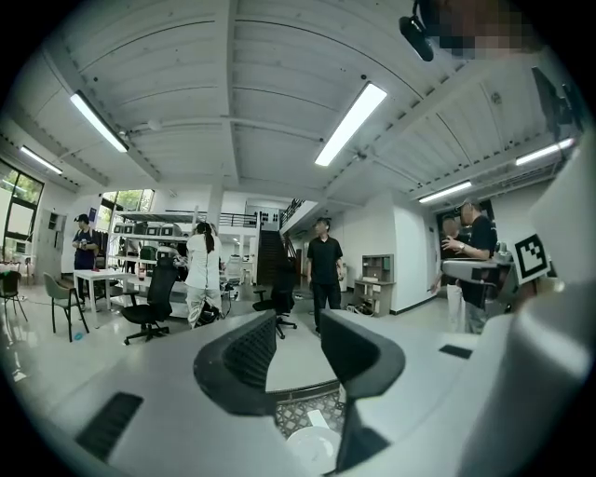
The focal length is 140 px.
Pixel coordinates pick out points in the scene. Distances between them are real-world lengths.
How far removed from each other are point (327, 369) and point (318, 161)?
2516mm

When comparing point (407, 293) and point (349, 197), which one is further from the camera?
point (349, 197)

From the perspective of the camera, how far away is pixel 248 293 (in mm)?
3365

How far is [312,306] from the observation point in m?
3.012

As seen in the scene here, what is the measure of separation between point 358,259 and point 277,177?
10.004ft

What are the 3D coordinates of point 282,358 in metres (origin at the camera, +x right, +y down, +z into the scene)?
(-0.153, 1.380, 1.379)

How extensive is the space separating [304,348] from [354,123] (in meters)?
2.673

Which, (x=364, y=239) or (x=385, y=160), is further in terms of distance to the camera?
(x=364, y=239)

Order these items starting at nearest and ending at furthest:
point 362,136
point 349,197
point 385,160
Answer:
point 362,136
point 385,160
point 349,197

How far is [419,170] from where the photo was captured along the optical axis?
6.779 ft

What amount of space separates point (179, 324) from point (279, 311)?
174.5 cm

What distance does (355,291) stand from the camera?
330.2 centimetres

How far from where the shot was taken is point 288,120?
4.900ft

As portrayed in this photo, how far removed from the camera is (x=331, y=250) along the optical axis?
6.596 feet

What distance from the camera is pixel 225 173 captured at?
268.0 cm

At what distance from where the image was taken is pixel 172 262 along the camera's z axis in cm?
161.2

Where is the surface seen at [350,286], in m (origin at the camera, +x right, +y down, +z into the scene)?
(1.670, 1.368, 4.008)

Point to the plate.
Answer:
(311, 450)
